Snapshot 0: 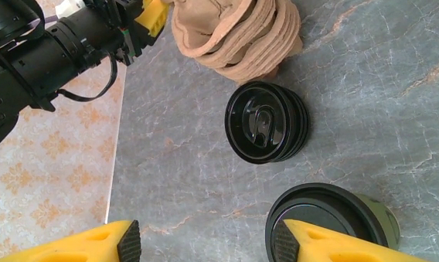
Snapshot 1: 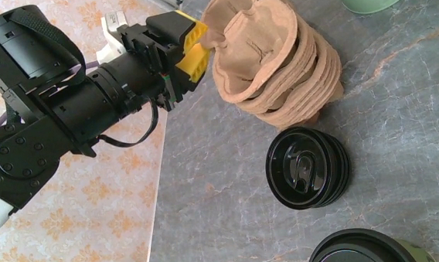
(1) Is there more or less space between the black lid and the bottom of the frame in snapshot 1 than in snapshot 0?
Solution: less
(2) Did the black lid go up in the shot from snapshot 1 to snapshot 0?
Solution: yes
